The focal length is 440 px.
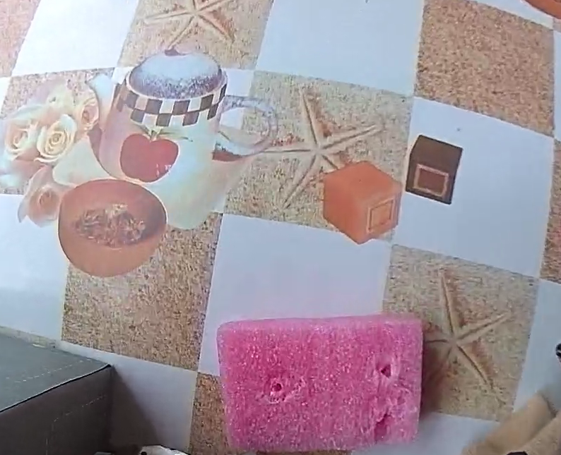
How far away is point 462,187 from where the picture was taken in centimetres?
16.3

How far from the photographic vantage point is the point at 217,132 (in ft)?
0.56

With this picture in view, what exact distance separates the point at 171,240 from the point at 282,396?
0.242ft

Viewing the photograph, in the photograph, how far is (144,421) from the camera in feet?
0.52

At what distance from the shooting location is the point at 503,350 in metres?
0.15

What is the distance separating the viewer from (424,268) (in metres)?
0.16

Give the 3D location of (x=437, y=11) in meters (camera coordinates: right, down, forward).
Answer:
(0.069, -0.105, 0.176)

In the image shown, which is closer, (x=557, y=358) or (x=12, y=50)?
(x=557, y=358)

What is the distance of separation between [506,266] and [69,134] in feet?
0.64

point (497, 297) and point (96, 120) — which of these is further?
point (96, 120)

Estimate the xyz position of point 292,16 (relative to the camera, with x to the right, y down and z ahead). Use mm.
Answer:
(4, -96, 179)

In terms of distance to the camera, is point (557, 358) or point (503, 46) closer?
point (557, 358)

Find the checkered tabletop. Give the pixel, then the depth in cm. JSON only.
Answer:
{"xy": [342, 36], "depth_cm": 17.6}

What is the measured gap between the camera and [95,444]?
0.14 meters

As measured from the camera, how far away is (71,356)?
15.7 cm

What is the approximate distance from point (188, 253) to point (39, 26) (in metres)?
0.16

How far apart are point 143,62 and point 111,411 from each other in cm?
15.1

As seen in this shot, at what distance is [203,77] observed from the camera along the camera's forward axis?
0.579 ft
